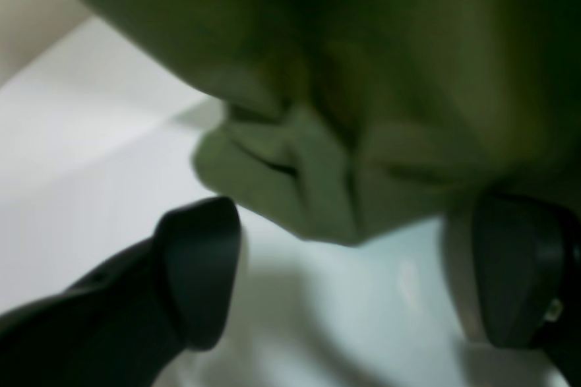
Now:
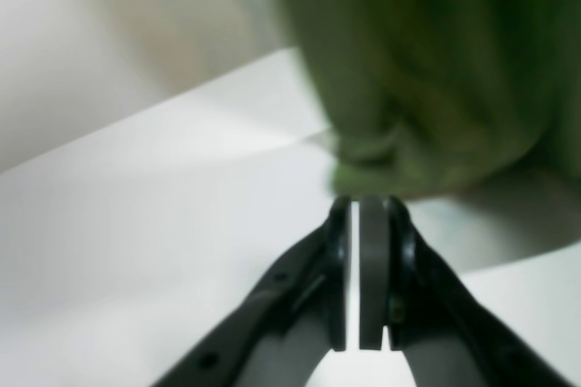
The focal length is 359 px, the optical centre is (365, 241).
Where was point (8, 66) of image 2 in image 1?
out of view
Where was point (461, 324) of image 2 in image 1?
on the gripper
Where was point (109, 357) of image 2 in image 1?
out of view
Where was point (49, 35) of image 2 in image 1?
out of view
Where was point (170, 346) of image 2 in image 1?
out of view
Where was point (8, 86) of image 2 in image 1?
out of view
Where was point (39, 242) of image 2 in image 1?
out of view
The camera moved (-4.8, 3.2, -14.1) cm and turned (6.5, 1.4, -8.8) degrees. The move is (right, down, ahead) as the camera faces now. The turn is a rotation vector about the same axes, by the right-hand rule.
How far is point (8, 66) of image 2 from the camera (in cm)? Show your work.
In image 1: out of view, so can't triangulate
Estimated depth ≈ 42.5 cm
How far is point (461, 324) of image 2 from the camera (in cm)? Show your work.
In image 1: it moves with the camera, so can't triangulate
Estimated depth ≈ 7.0 cm
